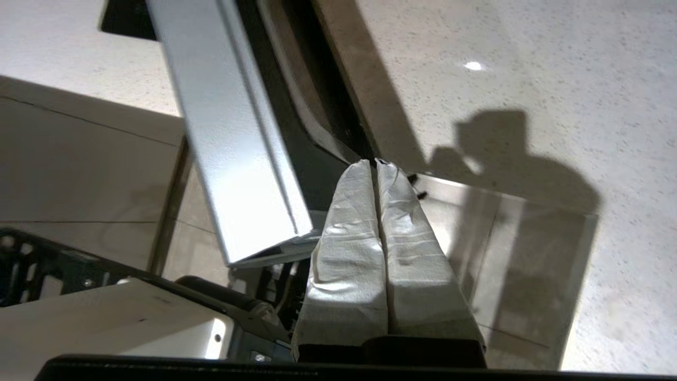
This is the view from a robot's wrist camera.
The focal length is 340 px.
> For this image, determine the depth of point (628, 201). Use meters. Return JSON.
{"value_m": 0.315}
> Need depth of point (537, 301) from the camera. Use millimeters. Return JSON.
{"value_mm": 338}
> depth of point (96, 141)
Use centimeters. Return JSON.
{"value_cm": 108.7}
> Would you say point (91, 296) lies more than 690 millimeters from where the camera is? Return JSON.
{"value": false}
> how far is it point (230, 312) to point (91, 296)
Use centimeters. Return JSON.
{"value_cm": 17.0}
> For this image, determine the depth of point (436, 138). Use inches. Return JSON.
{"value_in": 14.6}
